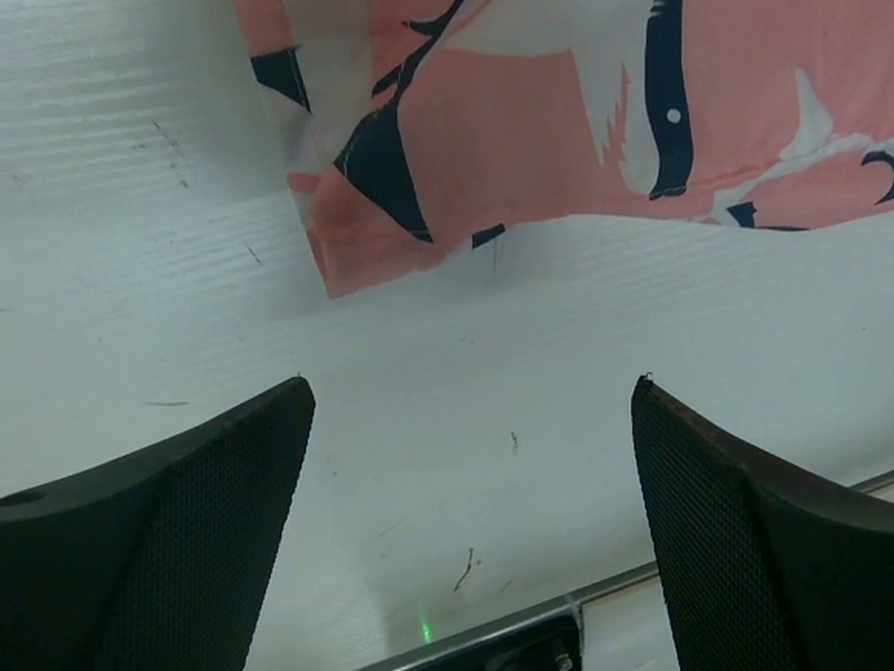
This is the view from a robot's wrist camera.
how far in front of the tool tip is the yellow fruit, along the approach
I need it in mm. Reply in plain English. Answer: I can't tell, because I don't see any yellow fruit.
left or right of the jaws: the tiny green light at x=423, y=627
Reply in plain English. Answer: Confirmed: left.
